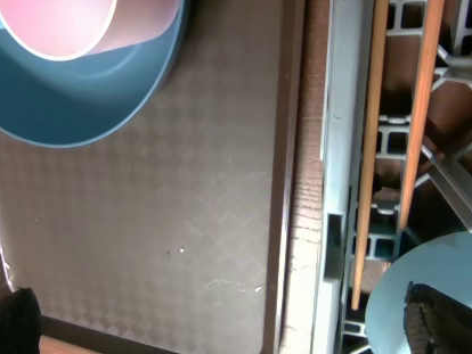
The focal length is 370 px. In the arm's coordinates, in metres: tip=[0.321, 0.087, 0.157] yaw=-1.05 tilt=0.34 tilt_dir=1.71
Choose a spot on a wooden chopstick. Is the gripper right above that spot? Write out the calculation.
Wooden chopstick: at (431, 47)
Spot straight below the gripper: (294, 166)
Offset right in the picture ≈ 0.064 m
Offset up in the picture ≈ 0.071 m
Picture right, in the arm's axes = (cos(yaw), sin(yaw)) = (cos(-1.05), sin(-1.05)) = (0.498, -0.867)
Picture up, in the arm's axes = (-sin(yaw), cos(yaw)) = (0.867, 0.498)
Move = offset right × picture right + offset up × picture up = 0.064 × (0.498, -0.867) + 0.071 × (0.867, 0.498) = (0.093, -0.020) m
New position = tip + move = (0.321, 0.087) + (0.093, -0.020) = (0.414, 0.067) m
Length of the move = √(0.093² + (-0.020)²) = 0.095 m
Lined up (within 0.02 m)? 0.095 ≥ 0.02, so no
